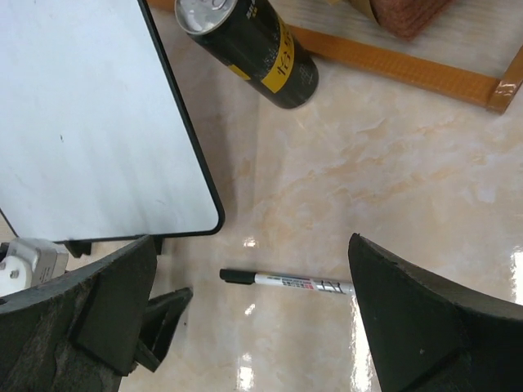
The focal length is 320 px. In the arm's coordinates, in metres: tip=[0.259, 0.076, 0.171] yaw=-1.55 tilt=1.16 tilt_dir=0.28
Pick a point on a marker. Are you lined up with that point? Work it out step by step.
Marker: at (237, 277)
Where the gripper would land if lowered vertically: (344, 255)
Gap right in the image ≈ -0.107 m
Gap up in the image ≈ -0.021 m
Image right, in the arm's axes = (cos(yaw), sin(yaw)) = (cos(-1.55), sin(-1.55)) = (0.021, -1.000)
Image up, in the arm's axes = (-sin(yaw), cos(yaw)) = (1.000, 0.021)
Move = gap right × image right + gap up × image up = -0.107 × (0.021, -1.000) + (-0.021) × (1.000, 0.021) = (-0.023, 0.107) m
Target = tip + move = (0.259, 0.076) + (-0.023, 0.107) = (0.236, 0.183) m
Length of the move = √((-0.023)² + 0.107²) = 0.109 m
Lined up (within 0.02 m)? 0.109 ≥ 0.02, so no
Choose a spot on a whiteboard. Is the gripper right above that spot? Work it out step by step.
Whiteboard: at (102, 162)
Where the gripper would land if lowered vertically: (344, 255)
Gap right in the image ≈ -0.233 m
Gap up in the image ≈ 0.098 m
Image right, in the arm's axes = (cos(yaw), sin(yaw)) = (cos(-1.55), sin(-1.55)) = (0.021, -1.000)
Image up, in the arm's axes = (-sin(yaw), cos(yaw)) = (1.000, 0.021)
Move = gap right × image right + gap up × image up = -0.233 × (0.021, -1.000) + 0.098 × (1.000, 0.021) = (0.093, 0.235) m
Target = tip + move = (0.259, 0.076) + (0.093, 0.235) = (0.352, 0.311) m
Length of the move = √(0.093² + 0.235²) = 0.253 m
Lined up (within 0.02 m)? 0.253 ≥ 0.02, so no
